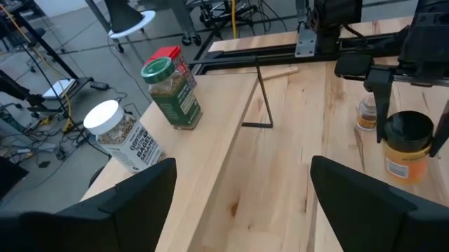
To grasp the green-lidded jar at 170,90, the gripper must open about 5.2 cm.
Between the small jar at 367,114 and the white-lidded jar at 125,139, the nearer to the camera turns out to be the white-lidded jar.
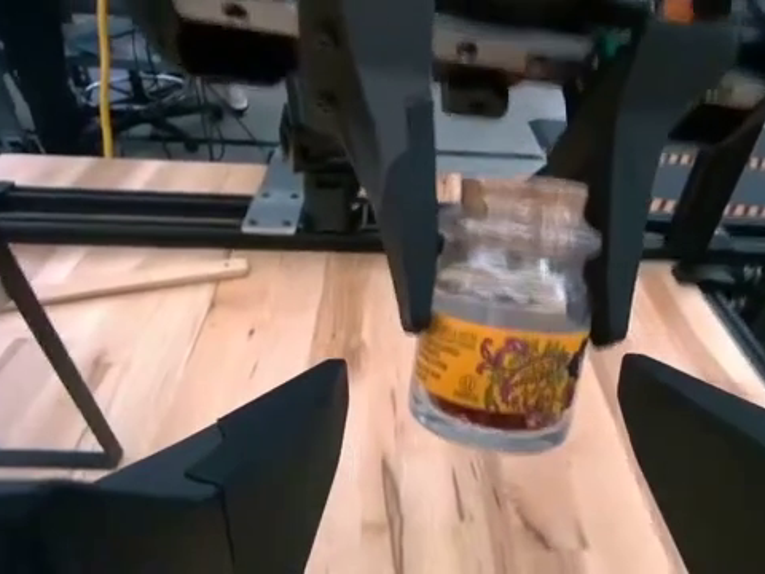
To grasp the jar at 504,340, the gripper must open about 3.6 cm.
